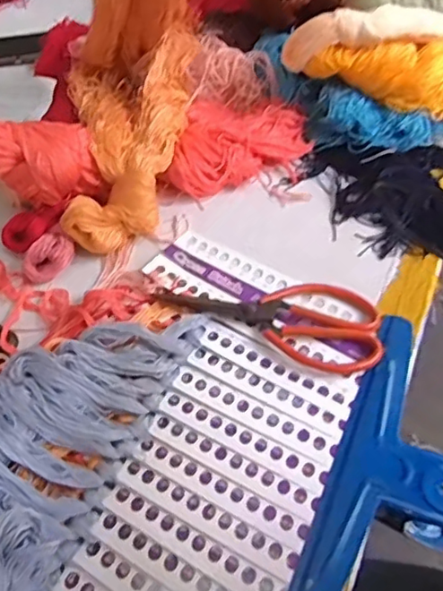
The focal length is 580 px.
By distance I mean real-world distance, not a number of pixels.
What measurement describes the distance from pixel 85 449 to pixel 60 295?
0.174 meters

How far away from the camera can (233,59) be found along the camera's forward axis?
69.8cm

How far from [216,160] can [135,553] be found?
0.406 meters

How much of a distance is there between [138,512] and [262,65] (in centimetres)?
51.8

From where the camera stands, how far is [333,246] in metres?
0.625

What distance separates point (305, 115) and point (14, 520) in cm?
52.8

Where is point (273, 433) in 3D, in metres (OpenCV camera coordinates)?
(0.040, 0.112, 0.490)

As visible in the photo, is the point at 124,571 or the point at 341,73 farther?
the point at 341,73

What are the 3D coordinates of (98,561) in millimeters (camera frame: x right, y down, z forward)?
(-90, 192, 419)

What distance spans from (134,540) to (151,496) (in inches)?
1.33

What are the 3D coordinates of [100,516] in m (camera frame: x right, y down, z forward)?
(-0.092, 0.165, 0.435)

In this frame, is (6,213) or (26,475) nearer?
(26,475)

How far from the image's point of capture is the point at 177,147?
0.633 meters

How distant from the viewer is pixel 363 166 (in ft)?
2.267

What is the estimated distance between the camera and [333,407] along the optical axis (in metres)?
0.507

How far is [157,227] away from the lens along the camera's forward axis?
0.631 metres

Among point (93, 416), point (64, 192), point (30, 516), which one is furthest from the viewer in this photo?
point (64, 192)

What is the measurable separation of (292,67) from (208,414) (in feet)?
1.298

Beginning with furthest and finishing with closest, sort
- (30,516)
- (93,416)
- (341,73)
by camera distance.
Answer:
1. (341,73)
2. (93,416)
3. (30,516)

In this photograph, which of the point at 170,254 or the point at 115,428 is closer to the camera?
the point at 115,428

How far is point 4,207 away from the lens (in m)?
0.634

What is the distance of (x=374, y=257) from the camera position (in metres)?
0.613

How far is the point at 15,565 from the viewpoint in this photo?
1.251 feet
